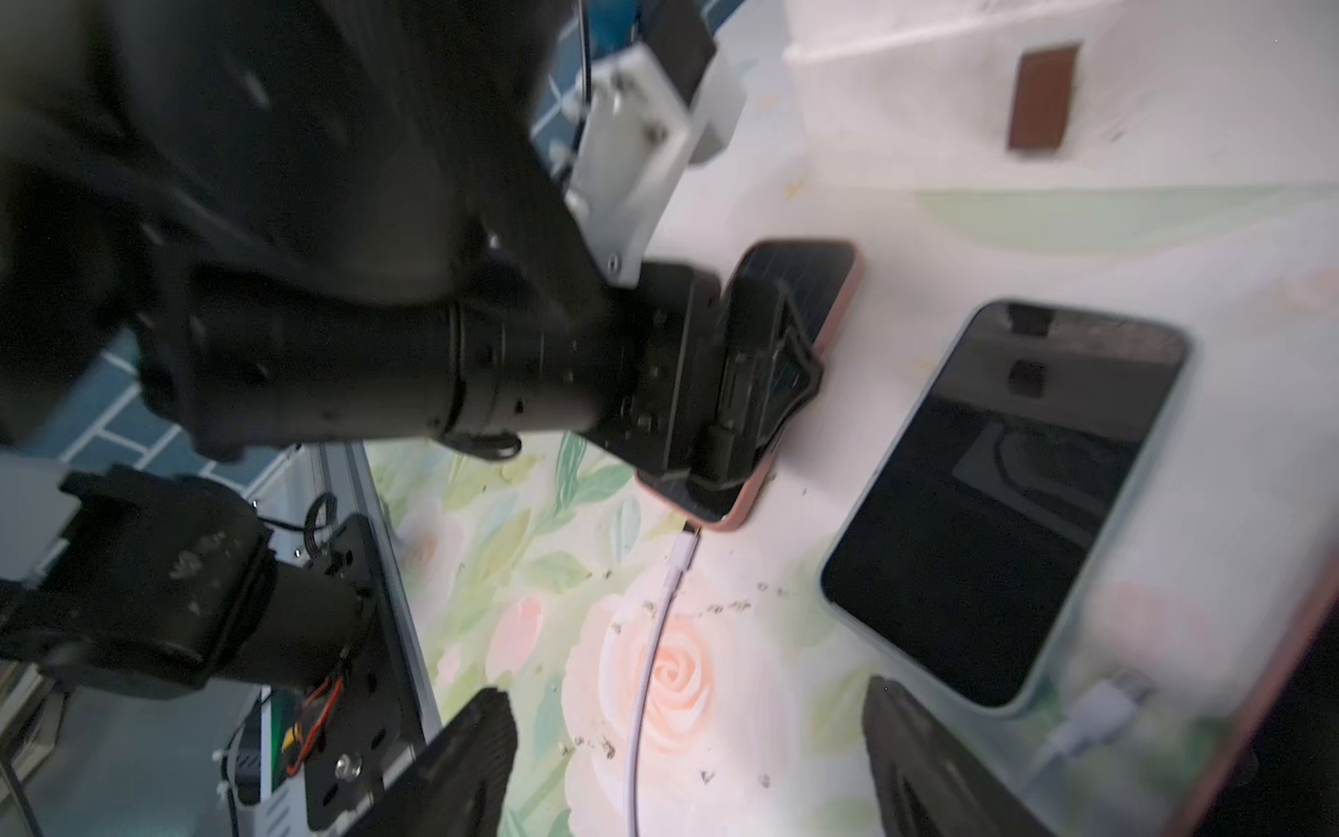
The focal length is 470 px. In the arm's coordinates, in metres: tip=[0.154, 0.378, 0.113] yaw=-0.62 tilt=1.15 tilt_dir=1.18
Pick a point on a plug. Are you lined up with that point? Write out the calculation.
Plug: at (684, 559)
Spot straight below the gripper: (811, 748)
Offset right in the picture ≈ -0.048 m
Offset up in the picture ≈ 0.075 m
Picture right, in the arm's axes = (cos(yaw), sin(yaw)) = (cos(-0.62), sin(-0.62)) = (0.814, -0.581)
Picture up, in the arm's axes = (-sin(yaw), cos(yaw)) = (0.581, 0.814)
Move = offset right × picture right + offset up × picture up = -0.048 × (0.814, -0.581) + 0.075 × (0.581, 0.814) = (0.005, 0.089) m
Target = tip + move = (0.154, 0.378) + (0.005, 0.089) = (0.159, 0.467) m
Distance to move = √(0.005² + 0.089²) = 0.089 m
Lined up (within 0.02 m)? 0.089 ≥ 0.02, so no
